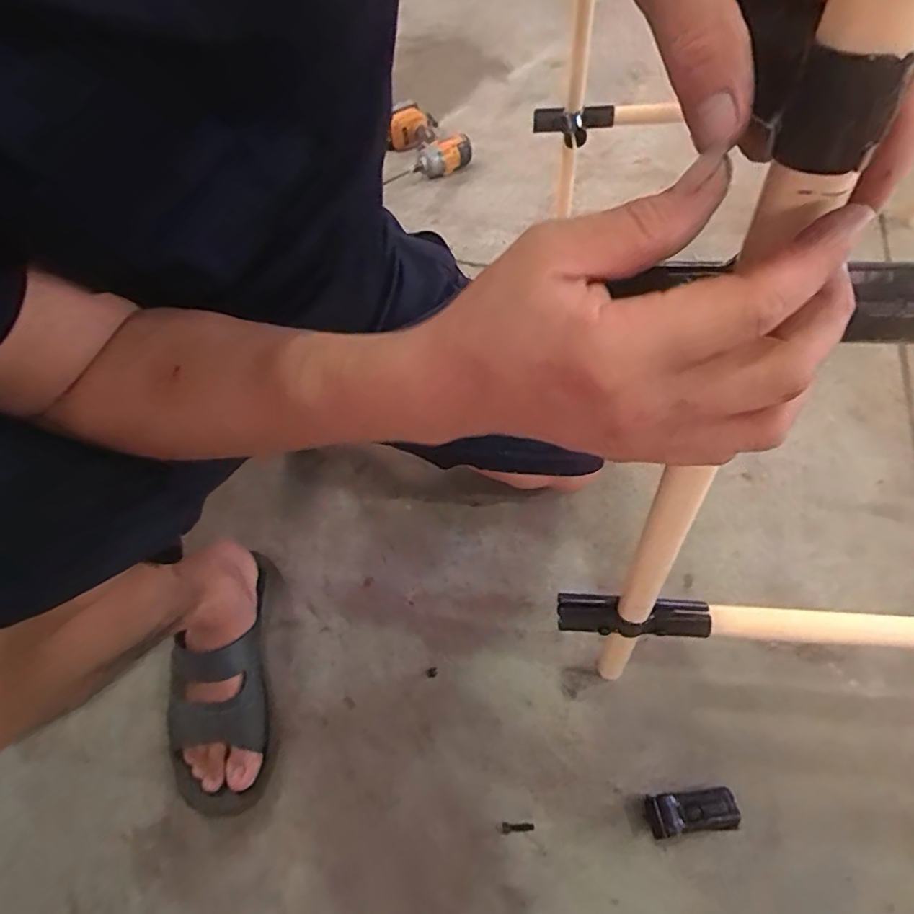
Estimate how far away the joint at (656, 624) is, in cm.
50.0
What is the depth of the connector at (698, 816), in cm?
53.8
